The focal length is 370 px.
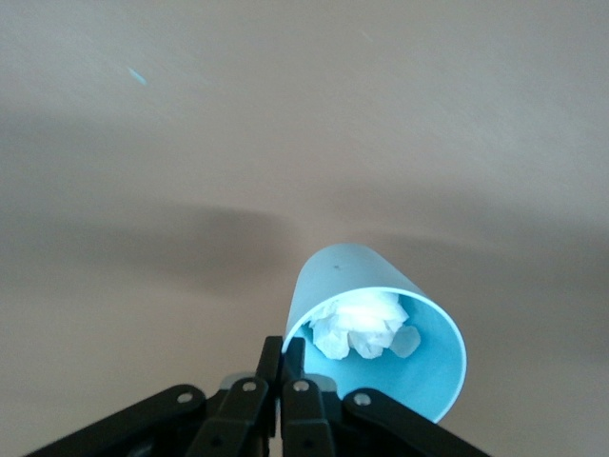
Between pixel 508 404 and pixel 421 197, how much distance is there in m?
0.259

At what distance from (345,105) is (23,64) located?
0.822 feet

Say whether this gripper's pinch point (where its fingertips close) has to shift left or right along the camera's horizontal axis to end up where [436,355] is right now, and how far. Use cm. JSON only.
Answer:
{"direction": "right", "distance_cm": 6.7}

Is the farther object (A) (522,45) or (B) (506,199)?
(B) (506,199)

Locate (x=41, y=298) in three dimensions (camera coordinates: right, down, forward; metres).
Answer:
(-0.242, 0.060, 0.332)

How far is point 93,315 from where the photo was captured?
340 millimetres

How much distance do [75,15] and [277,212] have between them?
212 millimetres

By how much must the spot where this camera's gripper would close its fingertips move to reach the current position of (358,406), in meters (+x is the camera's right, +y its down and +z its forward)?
(0.025, -0.011, -0.056)

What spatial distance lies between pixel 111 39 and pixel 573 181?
1.340 feet

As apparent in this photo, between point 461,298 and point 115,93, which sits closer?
point 115,93

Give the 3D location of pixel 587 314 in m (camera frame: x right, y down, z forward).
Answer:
(0.287, 0.084, 0.375)

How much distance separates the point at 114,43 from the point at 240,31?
9.6 centimetres

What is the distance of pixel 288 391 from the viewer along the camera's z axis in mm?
116

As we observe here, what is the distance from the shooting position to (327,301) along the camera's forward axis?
0.463ft

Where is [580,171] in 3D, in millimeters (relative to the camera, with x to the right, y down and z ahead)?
(248, -55, 332)

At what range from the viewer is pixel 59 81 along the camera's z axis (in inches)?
11.19

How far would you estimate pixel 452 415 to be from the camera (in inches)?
15.69

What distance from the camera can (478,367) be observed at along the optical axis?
1.258 ft

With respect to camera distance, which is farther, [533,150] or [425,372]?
[533,150]

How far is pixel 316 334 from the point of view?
0.196m

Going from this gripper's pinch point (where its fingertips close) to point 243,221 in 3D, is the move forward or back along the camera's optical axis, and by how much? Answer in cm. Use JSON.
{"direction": "forward", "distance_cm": 16.0}

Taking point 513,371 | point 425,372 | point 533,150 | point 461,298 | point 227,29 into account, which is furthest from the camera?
point 513,371

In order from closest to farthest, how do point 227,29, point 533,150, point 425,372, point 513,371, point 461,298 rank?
point 425,372, point 227,29, point 533,150, point 461,298, point 513,371

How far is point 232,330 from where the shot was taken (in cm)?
35.3

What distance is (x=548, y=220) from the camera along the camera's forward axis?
0.343 meters

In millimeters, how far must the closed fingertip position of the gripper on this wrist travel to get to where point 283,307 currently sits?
187

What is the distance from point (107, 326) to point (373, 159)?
0.289m
